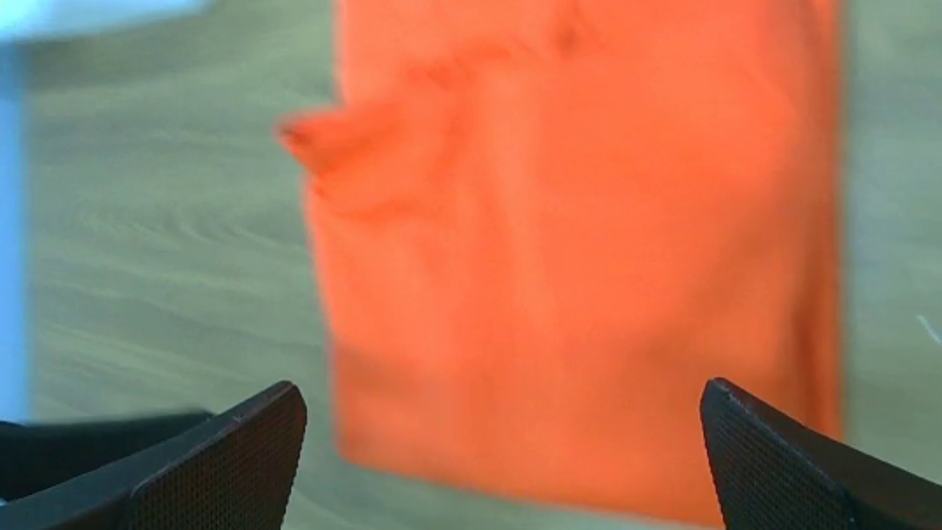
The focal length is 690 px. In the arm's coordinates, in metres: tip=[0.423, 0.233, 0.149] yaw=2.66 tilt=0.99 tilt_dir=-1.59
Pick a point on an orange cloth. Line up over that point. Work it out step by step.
Orange cloth: at (574, 169)
Spot straight below the gripper: (688, 355)
Error right in the picture ≈ -0.047 m
Error up in the picture ≈ 0.070 m
Picture right, in the arm's axes = (cos(yaw), sin(yaw)) = (cos(2.66), sin(2.66)) = (-0.886, 0.463)
Picture up, in the arm's axes = (-sin(yaw), cos(yaw)) = (-0.463, -0.886)
Move = error right * picture right + error up * picture up = -0.047 * (-0.886, 0.463) + 0.070 * (-0.463, -0.886) = (0.009, -0.084) m
Target = tip + move = (0.423, 0.233) + (0.009, -0.084) = (0.432, 0.149) m
Length of the move = sqrt(0.009^2 + (-0.084)^2) = 0.084 m
Lined up before the move (within 0.02 m)? 0.084 >= 0.02, so no
